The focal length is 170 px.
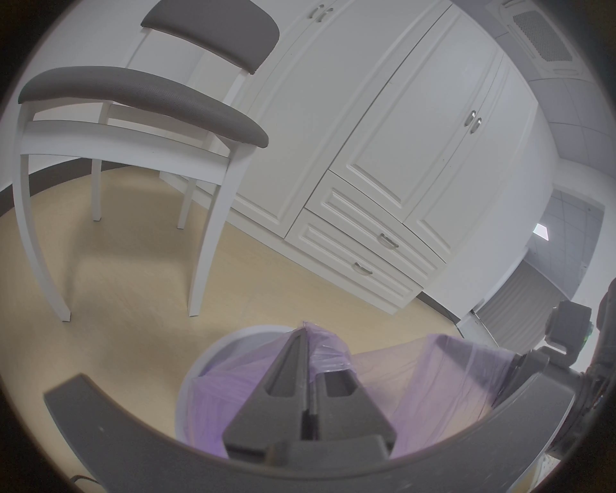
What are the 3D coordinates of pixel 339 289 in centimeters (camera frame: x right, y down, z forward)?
(16.4, 21.9, 85.0)

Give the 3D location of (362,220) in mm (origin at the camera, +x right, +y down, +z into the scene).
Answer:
(231, -115, 678)

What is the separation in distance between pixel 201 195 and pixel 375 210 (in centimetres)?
81.1

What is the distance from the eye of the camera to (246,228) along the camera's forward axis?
772mm

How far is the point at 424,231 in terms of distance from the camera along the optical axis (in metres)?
0.674

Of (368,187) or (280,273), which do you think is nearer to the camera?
(368,187)

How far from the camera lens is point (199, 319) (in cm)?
36.1

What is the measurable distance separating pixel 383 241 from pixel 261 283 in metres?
0.546

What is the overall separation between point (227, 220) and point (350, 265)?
2.100 ft

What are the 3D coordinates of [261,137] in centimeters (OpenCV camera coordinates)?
(-5.8, -13.9, 18.3)

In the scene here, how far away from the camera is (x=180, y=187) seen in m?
0.703

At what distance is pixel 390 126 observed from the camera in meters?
0.508

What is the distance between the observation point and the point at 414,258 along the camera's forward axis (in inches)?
28.75

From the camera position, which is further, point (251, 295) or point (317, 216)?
point (317, 216)

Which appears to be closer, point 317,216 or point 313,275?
point 317,216

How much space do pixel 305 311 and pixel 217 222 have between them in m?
0.475

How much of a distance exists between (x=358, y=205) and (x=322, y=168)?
8.24 inches

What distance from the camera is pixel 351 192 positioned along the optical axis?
63.4 centimetres

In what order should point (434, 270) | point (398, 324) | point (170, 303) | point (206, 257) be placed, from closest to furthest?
point (206, 257), point (170, 303), point (434, 270), point (398, 324)

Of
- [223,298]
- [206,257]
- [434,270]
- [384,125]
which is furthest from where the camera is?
[434,270]

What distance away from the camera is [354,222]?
0.686m

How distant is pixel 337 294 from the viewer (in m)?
0.804

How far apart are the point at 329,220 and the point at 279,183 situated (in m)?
0.258
